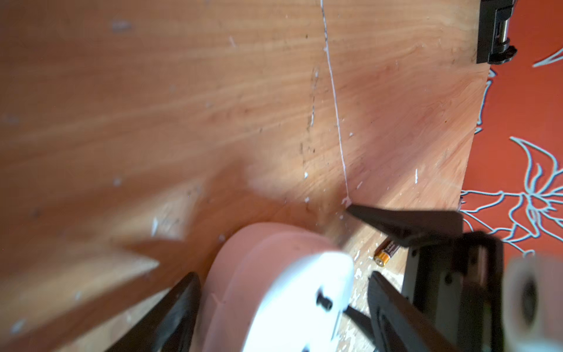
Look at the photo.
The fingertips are 1.3 inches off the work surface.
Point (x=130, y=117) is 0.0 inches above the work surface.
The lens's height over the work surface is 3.6 inches.
